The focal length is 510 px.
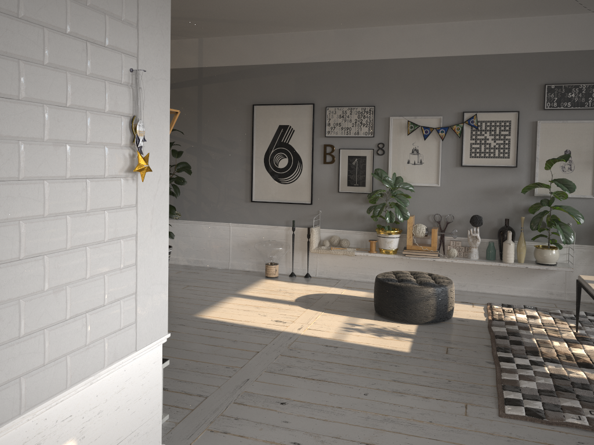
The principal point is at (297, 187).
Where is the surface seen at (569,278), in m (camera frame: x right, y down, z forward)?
(2.89, 0.97, 5.44)

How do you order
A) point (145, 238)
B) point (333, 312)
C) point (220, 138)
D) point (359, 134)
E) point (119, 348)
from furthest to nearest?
1. point (220, 138)
2. point (359, 134)
3. point (333, 312)
4. point (145, 238)
5. point (119, 348)

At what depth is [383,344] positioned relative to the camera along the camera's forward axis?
3968 millimetres

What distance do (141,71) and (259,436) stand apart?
186 centimetres

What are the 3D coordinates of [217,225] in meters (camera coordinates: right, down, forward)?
(-1.05, 0.50, 6.73)

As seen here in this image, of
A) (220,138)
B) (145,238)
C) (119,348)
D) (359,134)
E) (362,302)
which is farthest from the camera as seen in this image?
(220,138)

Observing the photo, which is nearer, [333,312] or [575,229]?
[333,312]

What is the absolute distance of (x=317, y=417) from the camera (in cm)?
281

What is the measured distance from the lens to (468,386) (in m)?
3.25

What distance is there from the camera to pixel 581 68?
5333 millimetres

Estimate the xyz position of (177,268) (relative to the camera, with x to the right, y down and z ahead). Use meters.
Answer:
(-1.55, 1.05, 6.62)

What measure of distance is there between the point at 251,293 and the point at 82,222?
3.79 metres

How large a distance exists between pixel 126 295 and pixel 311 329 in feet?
8.21

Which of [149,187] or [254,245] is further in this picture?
[254,245]

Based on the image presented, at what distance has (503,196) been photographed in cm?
562

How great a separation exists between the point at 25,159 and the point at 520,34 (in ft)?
17.5

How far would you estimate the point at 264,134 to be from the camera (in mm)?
6453

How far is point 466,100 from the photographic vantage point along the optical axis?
5.70m

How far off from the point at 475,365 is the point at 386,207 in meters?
2.45

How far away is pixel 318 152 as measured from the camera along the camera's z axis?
6265 mm

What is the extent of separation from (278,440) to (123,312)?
1110 millimetres

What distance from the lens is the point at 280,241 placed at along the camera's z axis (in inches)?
248
